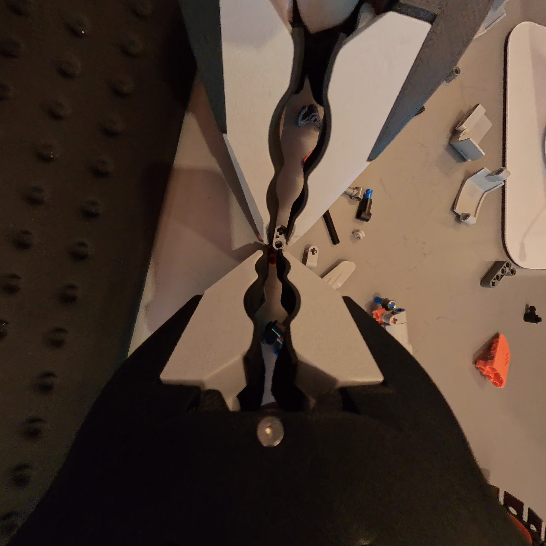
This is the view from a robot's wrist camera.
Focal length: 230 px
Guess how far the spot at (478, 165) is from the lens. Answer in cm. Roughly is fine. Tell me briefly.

20 centimetres.

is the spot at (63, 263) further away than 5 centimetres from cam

Yes

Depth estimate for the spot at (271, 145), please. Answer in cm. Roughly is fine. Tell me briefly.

The depth is 10 centimetres.

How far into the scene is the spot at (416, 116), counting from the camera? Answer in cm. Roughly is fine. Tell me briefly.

The camera is 19 centimetres from the spot at (416, 116).

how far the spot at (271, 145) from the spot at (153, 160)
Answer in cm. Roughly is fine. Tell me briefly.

Approximately 7 centimetres.

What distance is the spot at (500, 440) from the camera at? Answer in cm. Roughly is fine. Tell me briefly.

21 centimetres, roughly.

